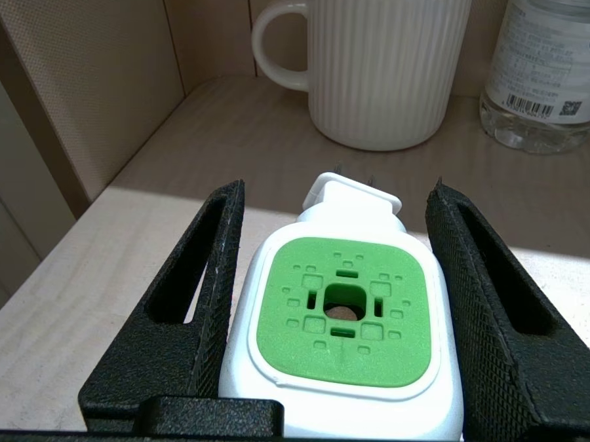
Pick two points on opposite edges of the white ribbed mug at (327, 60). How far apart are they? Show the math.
Actual size ≈ 11.6 cm
Edge pixels: (256, 60), (457, 60)
Size in the image = 457 - 256 = 201 px
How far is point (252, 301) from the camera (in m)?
0.089
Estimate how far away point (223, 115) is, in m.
0.297
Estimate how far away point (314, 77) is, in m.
0.250
